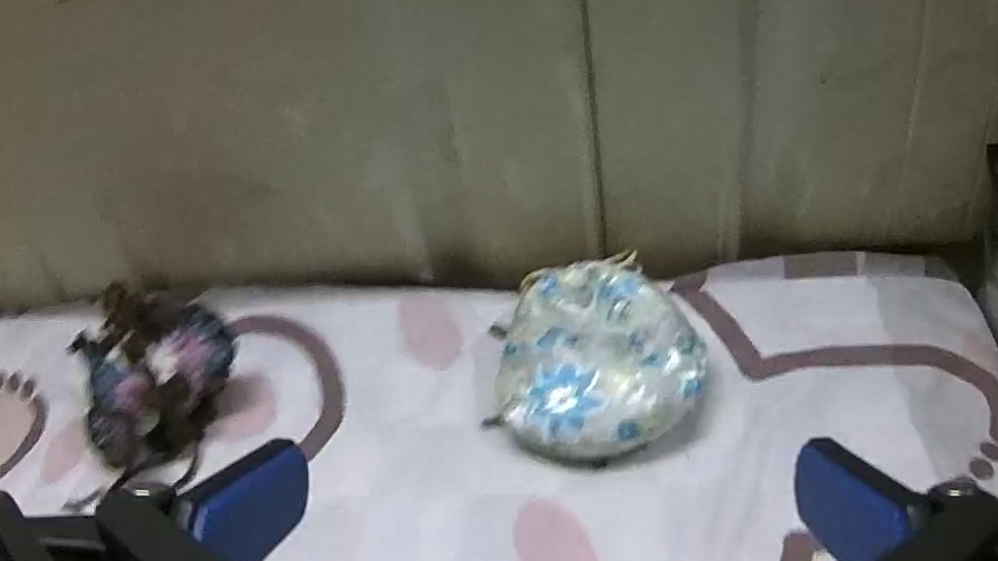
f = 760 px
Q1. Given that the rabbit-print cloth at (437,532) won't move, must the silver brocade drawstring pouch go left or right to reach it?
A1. left

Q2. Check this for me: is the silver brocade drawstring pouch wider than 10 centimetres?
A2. nope

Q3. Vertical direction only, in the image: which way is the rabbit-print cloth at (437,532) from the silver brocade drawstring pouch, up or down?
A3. down

